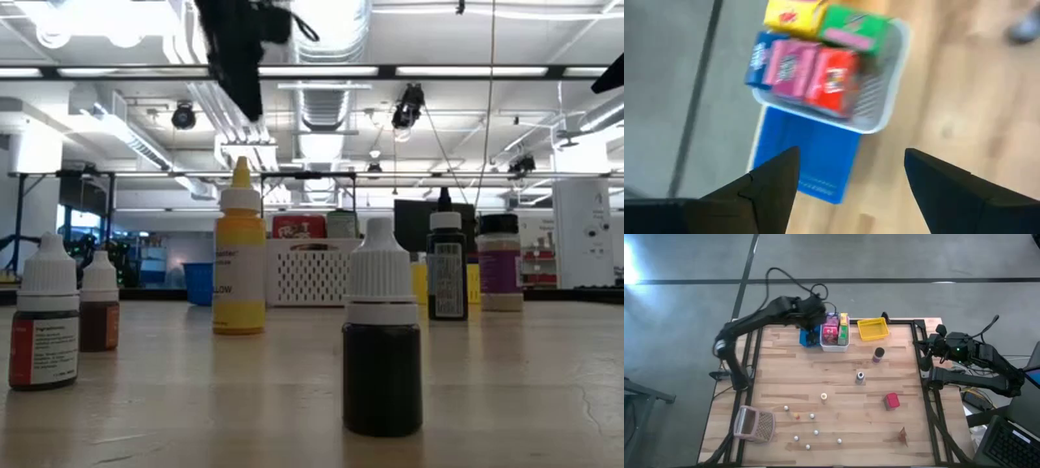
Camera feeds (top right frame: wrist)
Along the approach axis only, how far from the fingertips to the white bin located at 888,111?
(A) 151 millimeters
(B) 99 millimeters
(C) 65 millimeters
A
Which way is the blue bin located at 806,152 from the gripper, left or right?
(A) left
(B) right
A
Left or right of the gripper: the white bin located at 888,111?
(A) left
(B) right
B
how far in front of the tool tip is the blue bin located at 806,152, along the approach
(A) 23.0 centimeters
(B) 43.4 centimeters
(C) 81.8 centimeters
A
